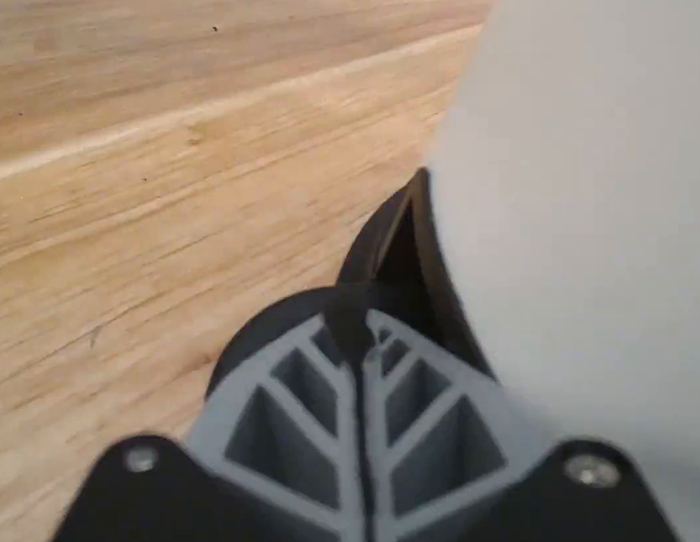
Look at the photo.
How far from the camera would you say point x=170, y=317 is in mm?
142 mm
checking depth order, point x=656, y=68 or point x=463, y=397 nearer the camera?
point x=656, y=68
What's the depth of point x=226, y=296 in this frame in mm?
149 mm
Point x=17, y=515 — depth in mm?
108 mm
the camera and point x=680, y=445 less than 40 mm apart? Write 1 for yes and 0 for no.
0
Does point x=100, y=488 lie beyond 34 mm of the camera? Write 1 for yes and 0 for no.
1
